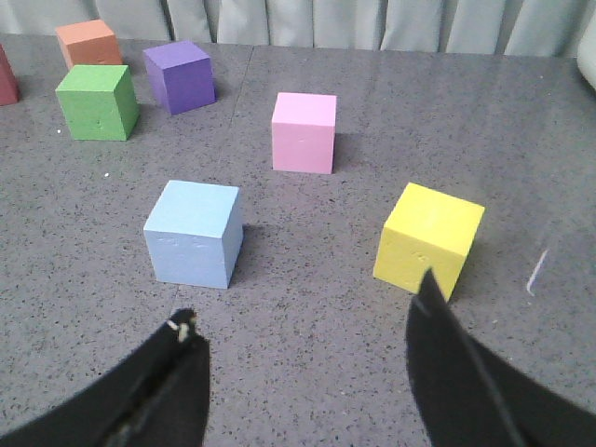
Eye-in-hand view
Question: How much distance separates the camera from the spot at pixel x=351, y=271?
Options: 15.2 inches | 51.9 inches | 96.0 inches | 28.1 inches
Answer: 15.2 inches

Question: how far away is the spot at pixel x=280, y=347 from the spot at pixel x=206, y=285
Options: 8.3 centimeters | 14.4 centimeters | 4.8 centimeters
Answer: 8.3 centimeters

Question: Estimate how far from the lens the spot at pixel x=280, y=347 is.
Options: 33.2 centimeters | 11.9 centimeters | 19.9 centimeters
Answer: 33.2 centimeters

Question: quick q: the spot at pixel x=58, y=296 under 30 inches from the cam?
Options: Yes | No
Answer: Yes

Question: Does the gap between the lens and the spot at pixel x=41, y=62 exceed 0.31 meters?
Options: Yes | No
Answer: Yes

